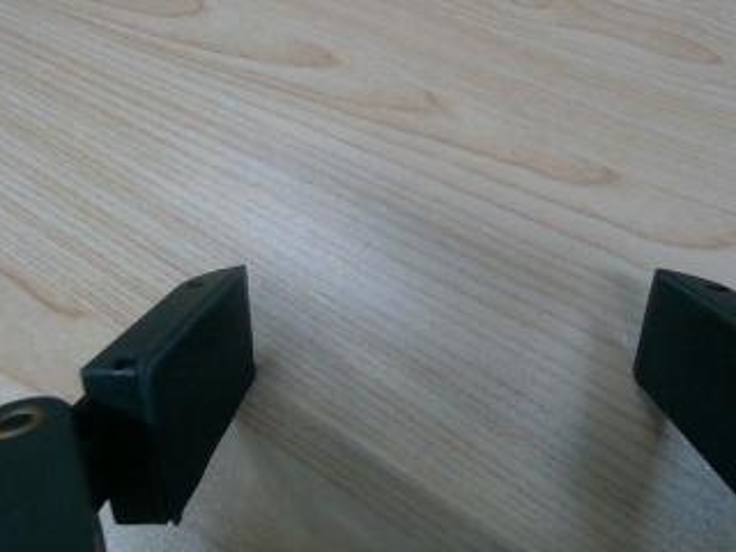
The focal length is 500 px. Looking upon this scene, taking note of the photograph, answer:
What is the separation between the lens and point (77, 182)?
0.426ft

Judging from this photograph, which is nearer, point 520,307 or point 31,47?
point 520,307

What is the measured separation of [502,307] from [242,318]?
0.055m

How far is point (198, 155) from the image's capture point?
132mm

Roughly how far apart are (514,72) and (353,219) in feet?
0.220

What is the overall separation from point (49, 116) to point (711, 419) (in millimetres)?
168

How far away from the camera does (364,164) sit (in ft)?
0.420

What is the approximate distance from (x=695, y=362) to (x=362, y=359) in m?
0.060

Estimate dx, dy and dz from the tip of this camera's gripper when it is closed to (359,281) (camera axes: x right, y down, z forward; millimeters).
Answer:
(-17, -5, 1)

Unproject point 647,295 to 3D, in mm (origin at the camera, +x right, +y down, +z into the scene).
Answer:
(62, 4, 108)

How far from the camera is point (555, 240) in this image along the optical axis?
115 millimetres

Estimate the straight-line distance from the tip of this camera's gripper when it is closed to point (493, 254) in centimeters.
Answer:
1.8

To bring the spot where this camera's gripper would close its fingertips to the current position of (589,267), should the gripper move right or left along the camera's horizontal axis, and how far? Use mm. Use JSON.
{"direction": "right", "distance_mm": 36}

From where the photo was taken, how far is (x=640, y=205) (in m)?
0.118

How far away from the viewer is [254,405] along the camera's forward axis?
102mm

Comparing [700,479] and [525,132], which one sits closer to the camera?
[700,479]

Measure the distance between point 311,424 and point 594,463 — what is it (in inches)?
2.17

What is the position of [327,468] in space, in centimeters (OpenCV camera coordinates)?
(-0.7, 3.7, 9.6)

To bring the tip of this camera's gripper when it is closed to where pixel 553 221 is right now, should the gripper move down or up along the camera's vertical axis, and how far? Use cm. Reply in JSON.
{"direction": "up", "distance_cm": 1.9}

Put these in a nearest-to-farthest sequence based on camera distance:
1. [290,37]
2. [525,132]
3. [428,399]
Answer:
[428,399], [525,132], [290,37]

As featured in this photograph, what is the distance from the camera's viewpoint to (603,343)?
4.07 inches

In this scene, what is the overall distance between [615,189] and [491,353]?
5.4 cm

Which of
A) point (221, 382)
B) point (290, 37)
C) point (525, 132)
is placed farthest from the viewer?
point (290, 37)

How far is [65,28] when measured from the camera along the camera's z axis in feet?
0.522

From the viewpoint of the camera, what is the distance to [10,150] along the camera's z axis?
136mm

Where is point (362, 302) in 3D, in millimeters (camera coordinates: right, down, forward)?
(-1, 6, 111)

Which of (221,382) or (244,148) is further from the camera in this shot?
(244,148)
